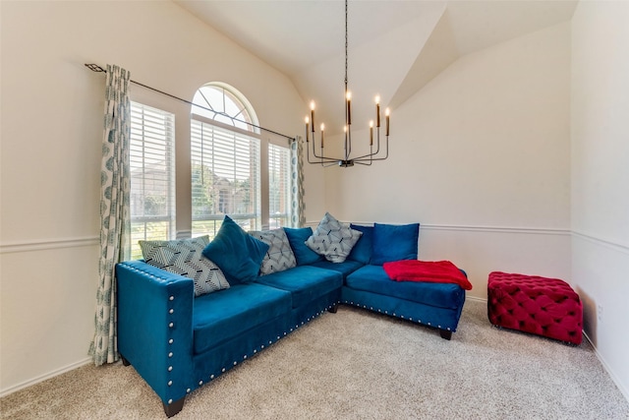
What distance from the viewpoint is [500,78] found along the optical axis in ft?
9.68

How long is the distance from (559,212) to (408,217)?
1592mm

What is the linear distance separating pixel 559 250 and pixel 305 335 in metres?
2.87

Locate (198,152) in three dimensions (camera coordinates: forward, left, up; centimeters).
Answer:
(271, 127, 62)

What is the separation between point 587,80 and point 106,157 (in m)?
4.12

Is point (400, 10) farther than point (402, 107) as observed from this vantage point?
No

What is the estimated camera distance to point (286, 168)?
12.8ft

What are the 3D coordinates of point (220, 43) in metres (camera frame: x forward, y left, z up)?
(2.89, 1.09, 1.93)

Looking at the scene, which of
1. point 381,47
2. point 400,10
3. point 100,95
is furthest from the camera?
point 381,47

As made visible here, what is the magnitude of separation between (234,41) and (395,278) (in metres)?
3.31

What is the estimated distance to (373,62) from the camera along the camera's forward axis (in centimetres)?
323

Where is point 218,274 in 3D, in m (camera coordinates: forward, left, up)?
(2.17, 0.83, -0.56)

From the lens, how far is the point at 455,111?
3.22 m

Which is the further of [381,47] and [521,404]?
[381,47]

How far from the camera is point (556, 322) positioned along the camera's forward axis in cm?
211

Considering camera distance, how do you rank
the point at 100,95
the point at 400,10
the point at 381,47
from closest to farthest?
1. the point at 100,95
2. the point at 400,10
3. the point at 381,47

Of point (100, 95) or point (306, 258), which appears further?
point (306, 258)

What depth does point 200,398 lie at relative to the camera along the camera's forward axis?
1.54 m

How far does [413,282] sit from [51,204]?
2975 millimetres

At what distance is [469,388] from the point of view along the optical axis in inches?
63.5

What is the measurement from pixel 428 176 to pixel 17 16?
405cm

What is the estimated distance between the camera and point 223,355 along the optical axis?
166 cm

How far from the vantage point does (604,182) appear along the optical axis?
192cm
